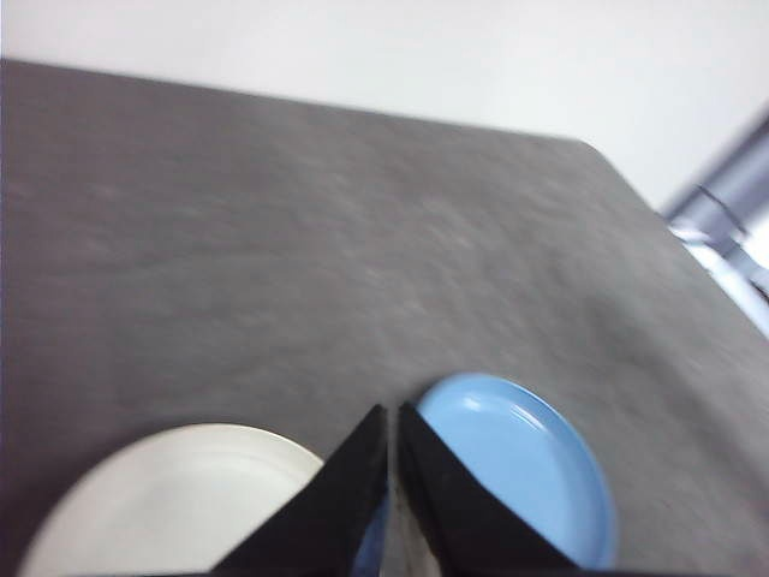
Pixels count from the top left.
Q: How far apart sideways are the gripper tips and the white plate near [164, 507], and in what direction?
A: I'd say 15.0 cm left.
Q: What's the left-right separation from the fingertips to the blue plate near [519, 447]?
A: Maybe 11.8 cm right.
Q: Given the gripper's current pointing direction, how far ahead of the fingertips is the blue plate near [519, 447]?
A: Approx. 32.6 cm.
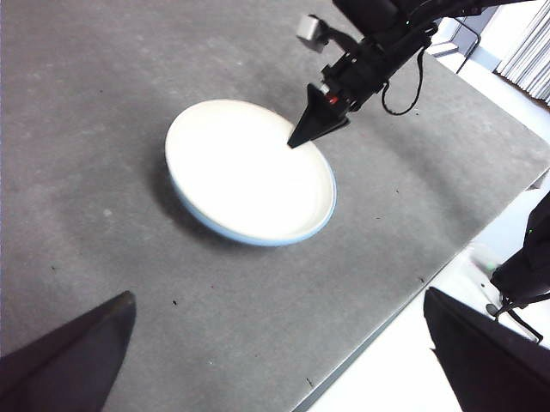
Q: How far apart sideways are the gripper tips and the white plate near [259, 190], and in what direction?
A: I'd say 2.9 cm left.
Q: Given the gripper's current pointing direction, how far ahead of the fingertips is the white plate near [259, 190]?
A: Approx. 35.9 cm.
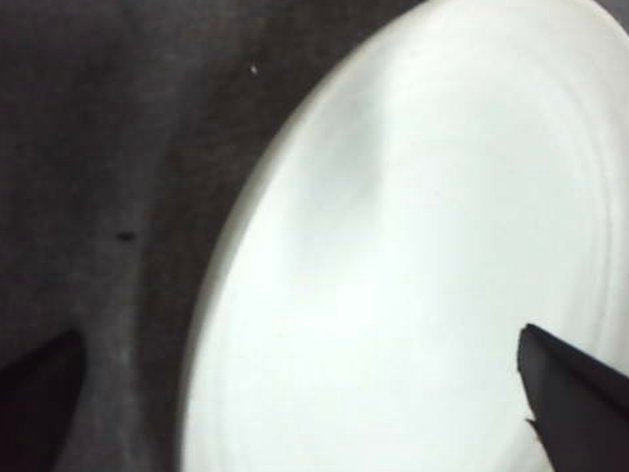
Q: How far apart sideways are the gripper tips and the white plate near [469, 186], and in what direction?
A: I'd say 5.0 cm right.
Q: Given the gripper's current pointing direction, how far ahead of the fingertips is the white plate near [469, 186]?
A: Approx. 6.9 cm.
